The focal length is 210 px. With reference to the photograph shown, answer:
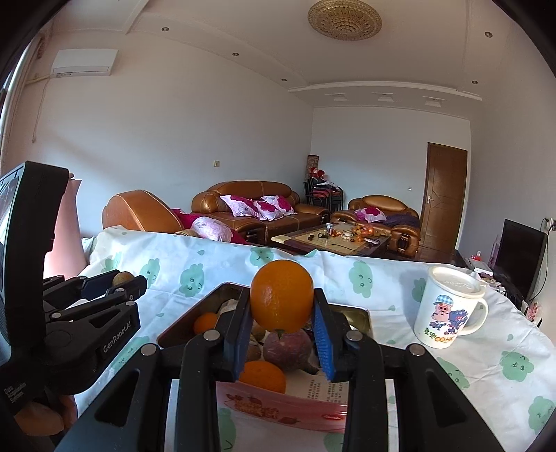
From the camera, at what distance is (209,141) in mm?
2598

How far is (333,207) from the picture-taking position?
13.476 ft

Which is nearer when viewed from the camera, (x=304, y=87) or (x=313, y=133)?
(x=304, y=87)

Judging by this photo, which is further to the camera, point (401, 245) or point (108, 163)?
point (401, 245)

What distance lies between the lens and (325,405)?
116mm

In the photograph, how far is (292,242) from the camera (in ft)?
5.713

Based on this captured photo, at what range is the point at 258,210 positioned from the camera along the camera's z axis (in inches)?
105.95

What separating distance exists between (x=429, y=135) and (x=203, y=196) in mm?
4262

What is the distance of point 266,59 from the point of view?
2.409 m

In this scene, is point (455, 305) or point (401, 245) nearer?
point (455, 305)

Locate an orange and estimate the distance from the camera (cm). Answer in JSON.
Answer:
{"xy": [281, 296], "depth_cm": 9.9}

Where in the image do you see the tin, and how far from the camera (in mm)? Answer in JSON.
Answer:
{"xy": [360, 318], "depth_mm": 249}

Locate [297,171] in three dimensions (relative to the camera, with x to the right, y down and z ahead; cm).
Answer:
(35.5, -143.2, 436.5)

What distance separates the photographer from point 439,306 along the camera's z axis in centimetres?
20.8

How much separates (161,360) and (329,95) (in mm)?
4635

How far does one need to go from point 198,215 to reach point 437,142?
437.5cm

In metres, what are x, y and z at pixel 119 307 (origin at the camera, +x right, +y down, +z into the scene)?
(-0.100, 0.042, 0.100)

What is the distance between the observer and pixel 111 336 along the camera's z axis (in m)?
0.075

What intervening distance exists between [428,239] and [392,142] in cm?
207.8
